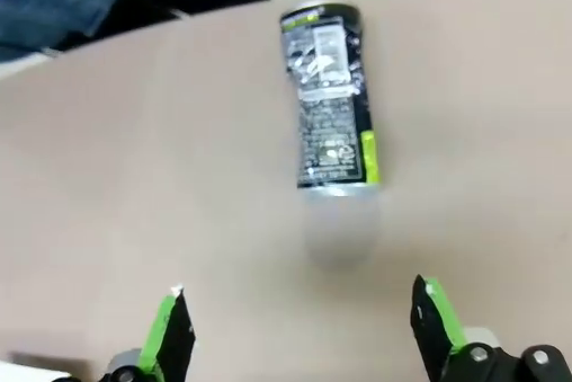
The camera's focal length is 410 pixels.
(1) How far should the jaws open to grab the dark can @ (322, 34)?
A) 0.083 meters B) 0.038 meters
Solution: B) 0.038 meters
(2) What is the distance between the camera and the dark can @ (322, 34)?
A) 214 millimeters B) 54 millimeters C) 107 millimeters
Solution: A) 214 millimeters
